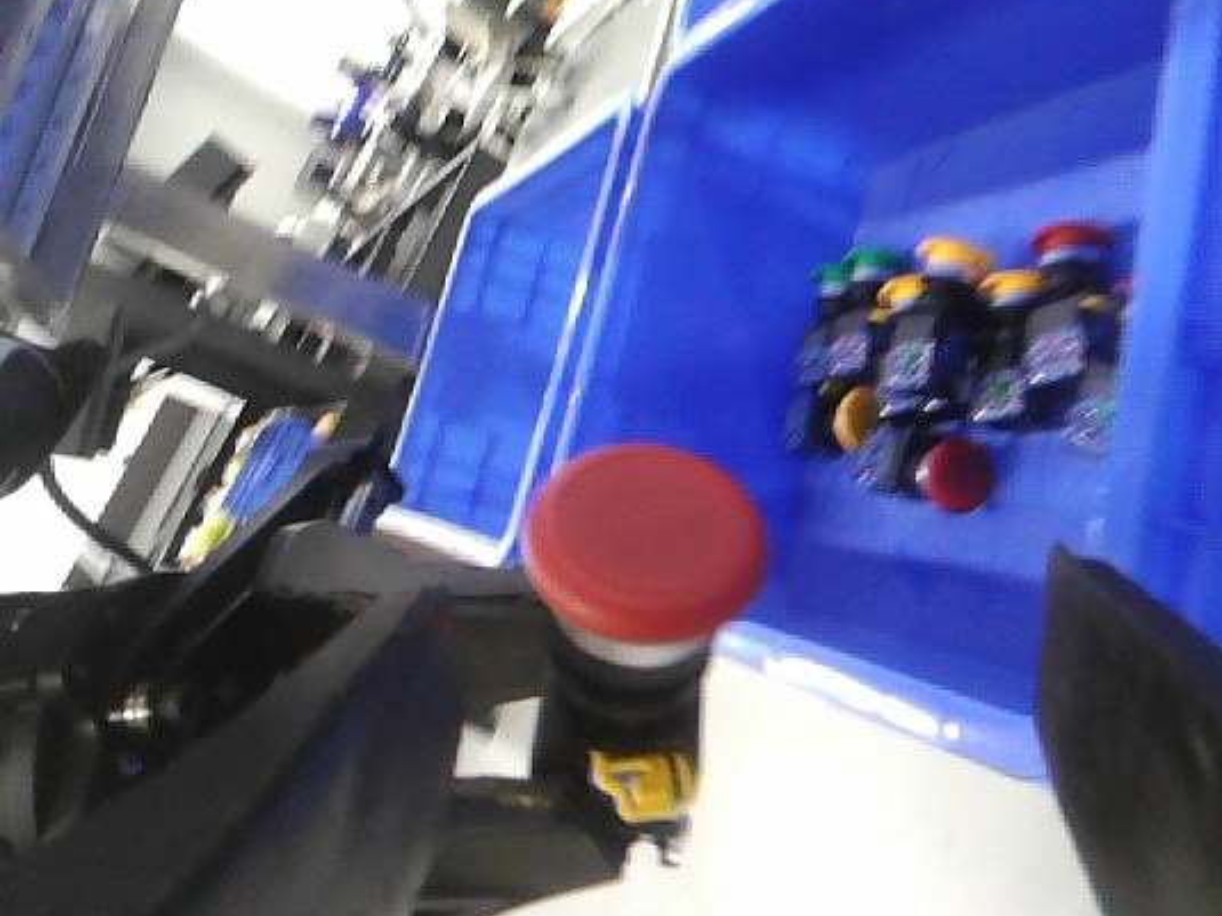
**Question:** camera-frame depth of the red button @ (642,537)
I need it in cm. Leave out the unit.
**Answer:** 17.1

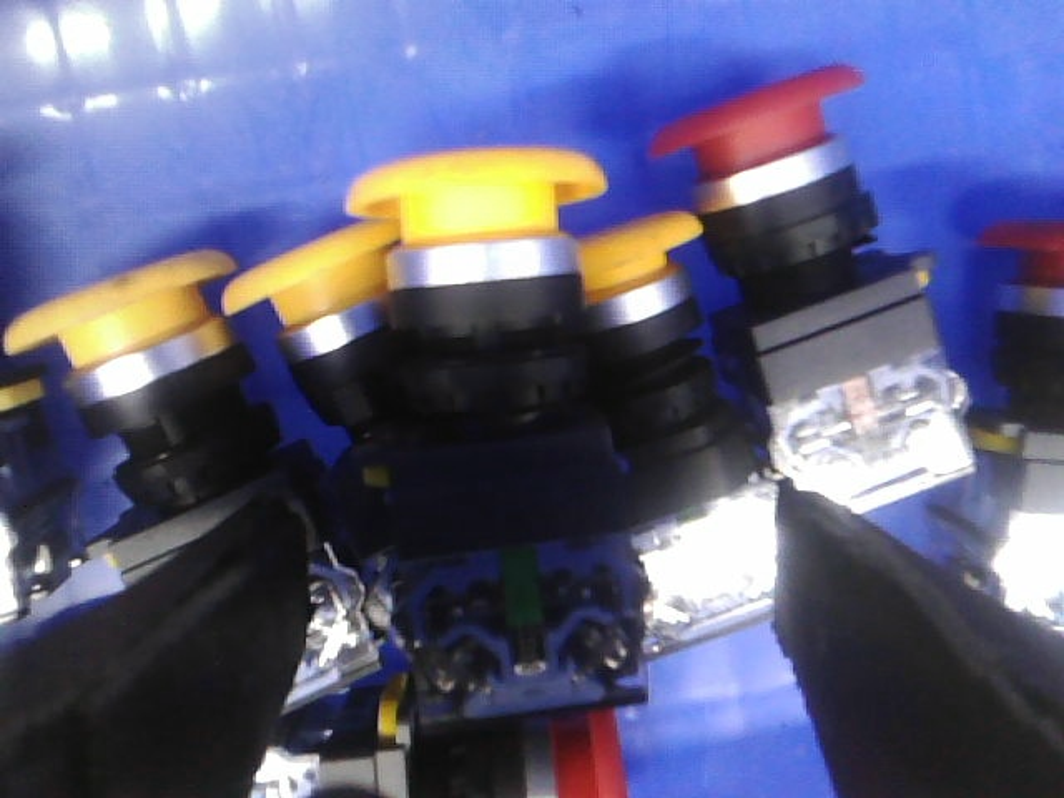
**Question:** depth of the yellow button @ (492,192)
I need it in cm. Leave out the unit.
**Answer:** 11.2

